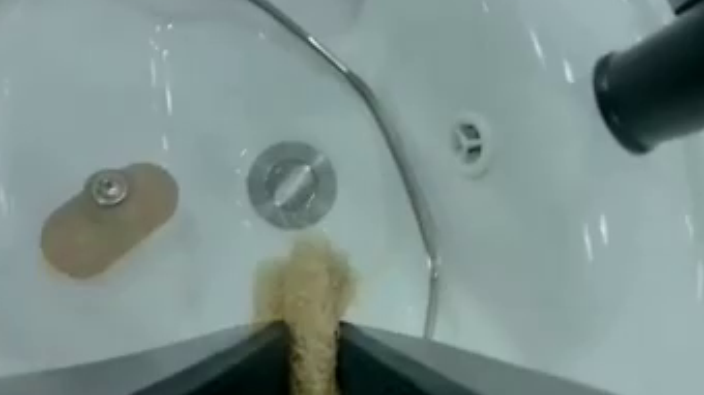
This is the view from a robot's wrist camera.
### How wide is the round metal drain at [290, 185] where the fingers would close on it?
6.0 centimetres

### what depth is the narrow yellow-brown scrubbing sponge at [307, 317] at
10.4 centimetres

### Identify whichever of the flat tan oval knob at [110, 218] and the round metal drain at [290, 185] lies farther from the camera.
the round metal drain

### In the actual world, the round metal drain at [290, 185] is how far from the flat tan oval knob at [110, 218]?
11.5 centimetres

